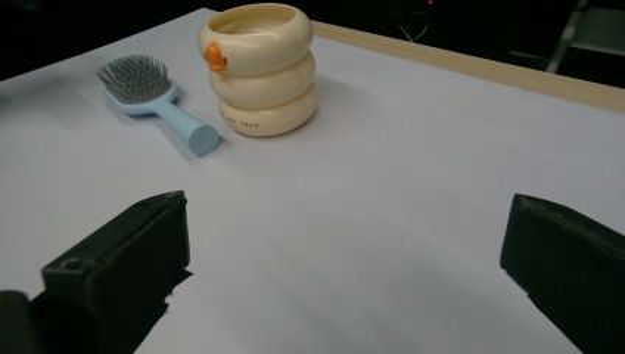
the cup at [258, 70] depth (from camera): 26.4 centimetres.
the point at [245, 285] observed depth: 21.0 centimetres.
camera range to the point at [582, 31]: 124.5 centimetres.
the point at [277, 93] depth value: 28.1 centimetres.
viewer distance to the point at [289, 269]: 21.5 centimetres.
less depth (the point at [404, 136] vs the point at [151, 37]): The point at [404, 136].
the point at [236, 198] z distance from camera: 26.5 centimetres.
line length the point at [236, 198] to the cup at [258, 70]: 10.8 centimetres.
